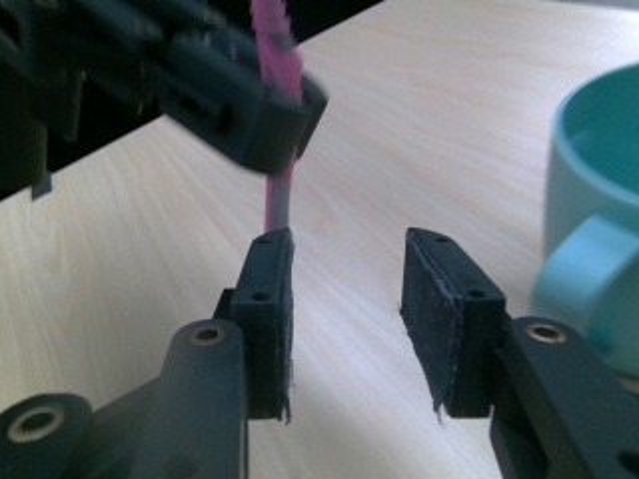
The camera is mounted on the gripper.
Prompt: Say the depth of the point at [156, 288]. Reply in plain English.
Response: Looking through the camera, the point at [156, 288] is about 29.2cm away.

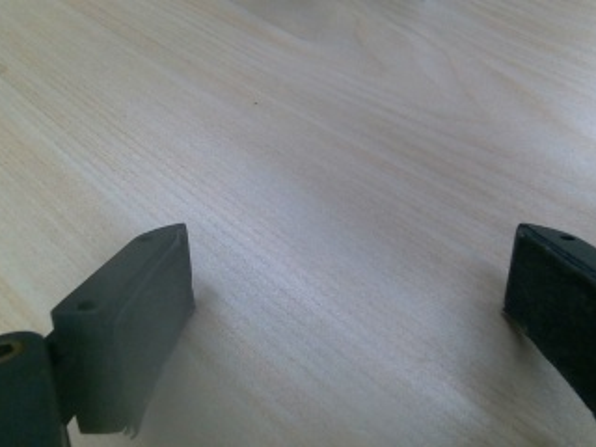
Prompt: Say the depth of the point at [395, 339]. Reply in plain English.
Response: Looking through the camera, the point at [395, 339] is about 9.8cm away.

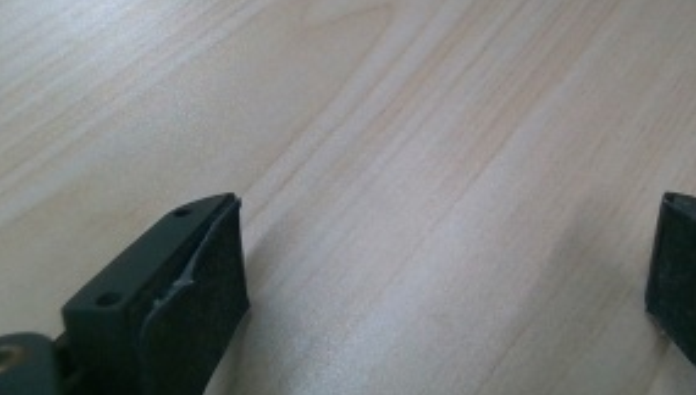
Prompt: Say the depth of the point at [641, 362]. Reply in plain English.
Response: Looking through the camera, the point at [641, 362] is about 9.4cm away.

